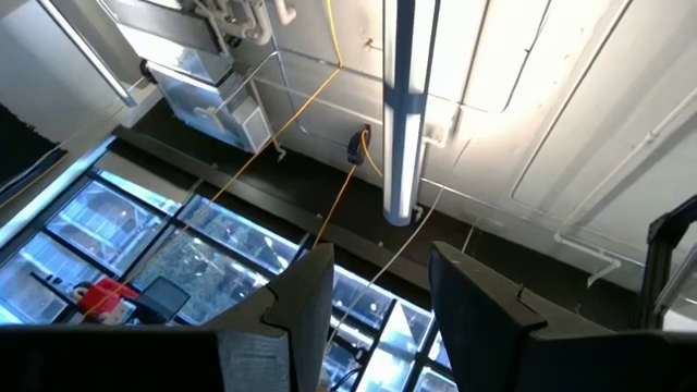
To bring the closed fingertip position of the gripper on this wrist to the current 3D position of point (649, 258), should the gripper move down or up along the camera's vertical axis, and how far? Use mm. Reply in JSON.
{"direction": "down", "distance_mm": 106}

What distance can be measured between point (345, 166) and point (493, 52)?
1.87m

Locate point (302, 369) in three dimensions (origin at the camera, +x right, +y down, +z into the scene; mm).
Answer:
(-9, 32, 67)

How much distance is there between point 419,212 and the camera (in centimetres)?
327.4

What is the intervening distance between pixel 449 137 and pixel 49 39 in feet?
11.28

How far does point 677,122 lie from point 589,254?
1.36m

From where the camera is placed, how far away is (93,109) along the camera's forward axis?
3530 millimetres

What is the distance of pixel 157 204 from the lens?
3.61 m

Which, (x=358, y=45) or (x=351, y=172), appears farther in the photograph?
(x=351, y=172)

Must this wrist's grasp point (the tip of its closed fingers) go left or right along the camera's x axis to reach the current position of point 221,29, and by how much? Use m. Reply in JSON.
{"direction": "left", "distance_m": 0.870}

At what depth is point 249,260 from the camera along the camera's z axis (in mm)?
3375

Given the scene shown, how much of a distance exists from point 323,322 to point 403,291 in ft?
10.47

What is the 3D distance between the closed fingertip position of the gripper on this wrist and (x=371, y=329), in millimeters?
3127

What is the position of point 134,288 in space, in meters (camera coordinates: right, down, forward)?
(-2.046, 0.829, 3.291)

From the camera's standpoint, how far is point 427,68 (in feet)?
4.71

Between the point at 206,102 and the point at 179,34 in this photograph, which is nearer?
the point at 179,34

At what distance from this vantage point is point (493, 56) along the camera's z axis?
1.77m

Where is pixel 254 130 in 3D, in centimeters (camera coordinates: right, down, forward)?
(-89.3, -64.0, 322.8)

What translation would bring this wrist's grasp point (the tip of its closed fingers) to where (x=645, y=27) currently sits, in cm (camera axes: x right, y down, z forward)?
(115.3, -70.2, 127.4)

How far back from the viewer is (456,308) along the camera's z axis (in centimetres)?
8.4

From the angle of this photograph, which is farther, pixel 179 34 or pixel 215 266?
pixel 215 266

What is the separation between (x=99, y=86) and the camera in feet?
11.45

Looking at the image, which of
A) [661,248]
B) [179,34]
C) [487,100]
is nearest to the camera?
[661,248]

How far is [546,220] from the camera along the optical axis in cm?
260.5

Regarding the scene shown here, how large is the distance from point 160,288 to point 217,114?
1652mm

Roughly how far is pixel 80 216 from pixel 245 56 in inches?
98.58

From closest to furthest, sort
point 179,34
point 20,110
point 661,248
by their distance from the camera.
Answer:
point 661,248, point 179,34, point 20,110
